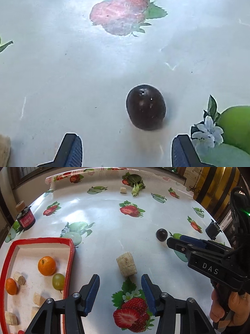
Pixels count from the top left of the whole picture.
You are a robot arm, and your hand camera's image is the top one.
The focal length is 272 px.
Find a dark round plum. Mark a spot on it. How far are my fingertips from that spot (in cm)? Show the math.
Where the fingertips would meet: at (127, 146), depth ≈ 12.9 cm
Dark round plum: at (146, 106), depth ≈ 16.3 cm
Ahead = object depth - fingertip depth = 16.3 - 12.9 = 3.4 cm
Right of the fingertips ≈ 1.2 cm
Down from the fingertips ≈ -1.5 cm
Straight-line distance = sqrt(ahead^2 + right^2 + down^2) = sqrt(3.4^2 + 1.2^2 + (-1.5)^2) = 3.9 cm
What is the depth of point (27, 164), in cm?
17.3
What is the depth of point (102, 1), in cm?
27.4
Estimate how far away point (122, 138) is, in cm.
17.6
